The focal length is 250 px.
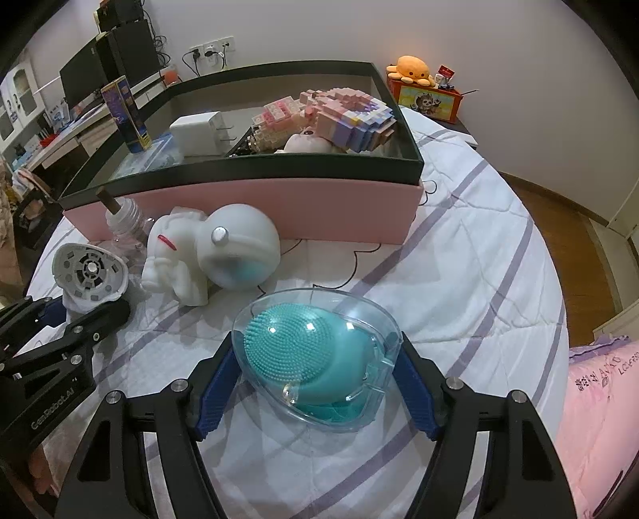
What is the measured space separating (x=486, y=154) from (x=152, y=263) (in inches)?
66.39

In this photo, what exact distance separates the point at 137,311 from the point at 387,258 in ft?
0.52

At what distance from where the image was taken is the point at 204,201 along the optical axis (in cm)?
11.8

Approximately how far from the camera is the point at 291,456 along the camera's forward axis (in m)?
0.09

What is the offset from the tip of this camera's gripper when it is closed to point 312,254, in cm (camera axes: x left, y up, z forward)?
(0.2, 4.7, 1.0)

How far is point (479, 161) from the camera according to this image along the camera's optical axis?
7.33 inches

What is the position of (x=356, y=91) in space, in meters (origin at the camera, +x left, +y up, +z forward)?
(-0.028, 0.122, 0.130)

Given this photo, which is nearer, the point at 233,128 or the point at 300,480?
the point at 300,480

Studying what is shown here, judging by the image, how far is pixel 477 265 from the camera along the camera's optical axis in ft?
0.42

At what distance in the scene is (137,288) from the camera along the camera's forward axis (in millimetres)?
135

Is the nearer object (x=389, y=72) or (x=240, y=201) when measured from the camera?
(x=240, y=201)

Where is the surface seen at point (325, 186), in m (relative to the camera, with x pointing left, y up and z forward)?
(-0.005, 0.040, 0.109)

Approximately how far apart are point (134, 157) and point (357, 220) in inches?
8.08

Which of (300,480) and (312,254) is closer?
(300,480)

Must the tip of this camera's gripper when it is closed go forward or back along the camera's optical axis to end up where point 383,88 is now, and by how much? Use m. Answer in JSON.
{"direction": "forward", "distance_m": 0.031}

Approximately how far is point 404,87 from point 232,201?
41.15 inches

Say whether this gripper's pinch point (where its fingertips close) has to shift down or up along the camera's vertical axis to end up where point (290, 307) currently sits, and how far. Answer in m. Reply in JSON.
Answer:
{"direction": "up", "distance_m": 0.023}

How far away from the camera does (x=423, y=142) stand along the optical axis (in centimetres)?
19.7

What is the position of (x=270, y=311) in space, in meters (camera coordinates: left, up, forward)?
(0.017, -0.015, 0.098)

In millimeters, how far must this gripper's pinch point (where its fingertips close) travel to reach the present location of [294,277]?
37

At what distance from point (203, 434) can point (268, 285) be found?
0.279 feet

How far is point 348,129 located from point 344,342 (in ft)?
0.36

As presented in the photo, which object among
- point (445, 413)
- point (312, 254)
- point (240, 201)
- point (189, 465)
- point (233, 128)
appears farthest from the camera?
point (233, 128)

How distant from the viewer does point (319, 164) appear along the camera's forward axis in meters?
0.10

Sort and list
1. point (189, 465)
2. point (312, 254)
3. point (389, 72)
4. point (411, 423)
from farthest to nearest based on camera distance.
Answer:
point (389, 72)
point (312, 254)
point (411, 423)
point (189, 465)

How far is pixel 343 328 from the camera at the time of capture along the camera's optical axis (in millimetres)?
92

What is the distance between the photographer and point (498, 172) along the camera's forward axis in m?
1.18
